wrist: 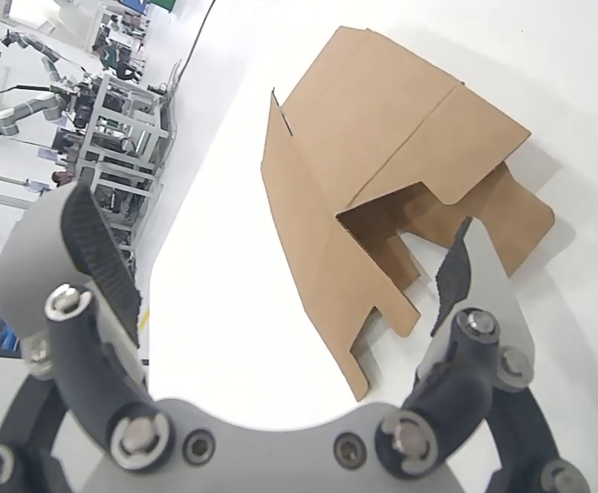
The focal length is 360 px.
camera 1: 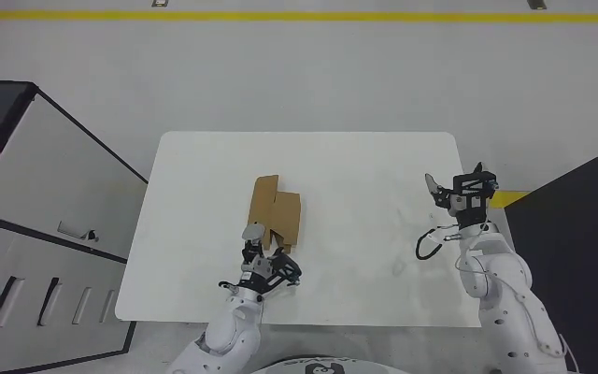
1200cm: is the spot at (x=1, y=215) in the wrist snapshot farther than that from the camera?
no
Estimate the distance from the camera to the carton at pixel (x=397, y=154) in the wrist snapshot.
Approximately 15.8cm.
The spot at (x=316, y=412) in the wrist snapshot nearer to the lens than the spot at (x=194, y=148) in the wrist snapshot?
yes
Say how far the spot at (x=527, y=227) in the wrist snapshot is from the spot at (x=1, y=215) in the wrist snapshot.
Roughly 663.7cm in a straight line.
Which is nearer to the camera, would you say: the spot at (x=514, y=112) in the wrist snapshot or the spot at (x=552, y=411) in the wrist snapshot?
The spot at (x=552, y=411) in the wrist snapshot is in front.
